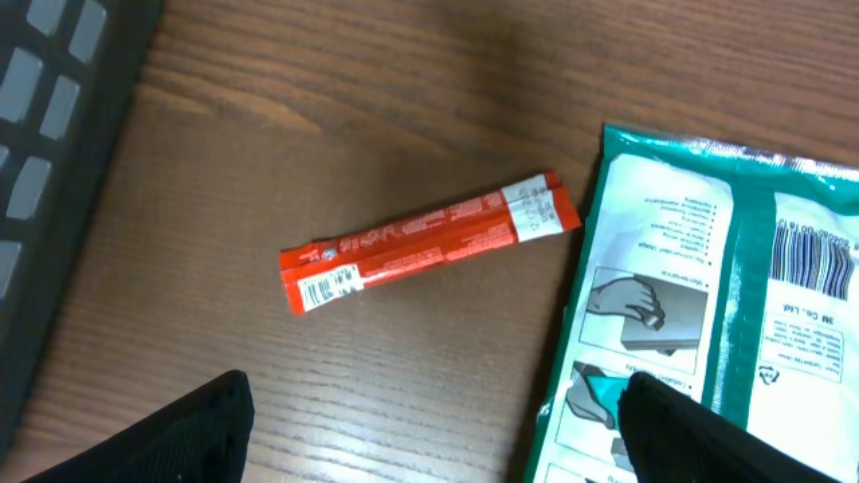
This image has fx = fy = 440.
[request] how far from the red sachet at (430, 242) are the gripper tips right now
(a) 84 mm
(b) 138 mm
[reply] b
